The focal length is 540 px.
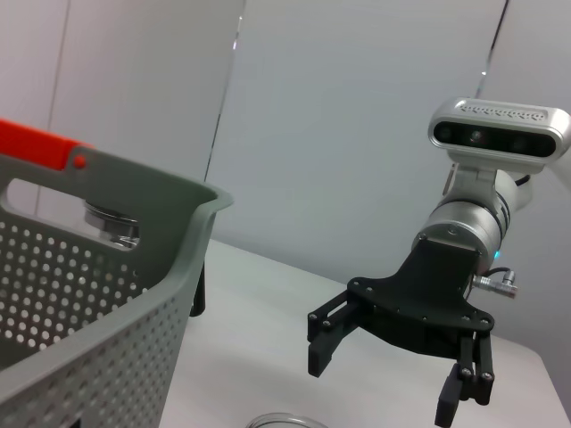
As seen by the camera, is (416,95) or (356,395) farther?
(416,95)

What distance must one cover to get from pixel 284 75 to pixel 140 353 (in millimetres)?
687

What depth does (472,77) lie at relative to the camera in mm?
829

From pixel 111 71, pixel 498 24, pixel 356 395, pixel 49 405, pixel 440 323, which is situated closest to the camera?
pixel 49 405

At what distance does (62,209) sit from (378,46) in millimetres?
526

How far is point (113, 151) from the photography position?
0.67 metres

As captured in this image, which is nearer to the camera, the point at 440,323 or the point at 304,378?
the point at 440,323

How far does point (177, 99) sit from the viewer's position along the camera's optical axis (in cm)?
77.5

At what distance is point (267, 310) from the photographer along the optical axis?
676 millimetres

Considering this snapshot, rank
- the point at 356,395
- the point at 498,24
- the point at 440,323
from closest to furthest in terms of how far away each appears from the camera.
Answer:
the point at 440,323 → the point at 356,395 → the point at 498,24

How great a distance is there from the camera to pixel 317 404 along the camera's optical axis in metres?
0.49

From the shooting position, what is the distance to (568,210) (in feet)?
2.71

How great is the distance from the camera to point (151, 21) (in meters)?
0.66

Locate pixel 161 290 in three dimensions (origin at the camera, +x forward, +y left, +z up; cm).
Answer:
(25.9, 5.6, -3.4)

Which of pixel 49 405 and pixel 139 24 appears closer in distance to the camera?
pixel 49 405

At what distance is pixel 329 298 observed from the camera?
78.0 centimetres

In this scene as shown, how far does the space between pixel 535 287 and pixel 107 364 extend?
2.557 ft

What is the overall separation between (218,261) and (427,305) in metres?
0.48

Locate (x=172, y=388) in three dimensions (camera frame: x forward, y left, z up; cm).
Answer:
(46.2, 9.0, -14.4)

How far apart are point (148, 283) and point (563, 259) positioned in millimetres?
698

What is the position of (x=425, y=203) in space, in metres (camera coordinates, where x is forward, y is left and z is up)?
(0.870, -0.232, 0.023)

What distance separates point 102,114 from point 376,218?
0.46 m

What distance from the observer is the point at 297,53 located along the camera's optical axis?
0.87m
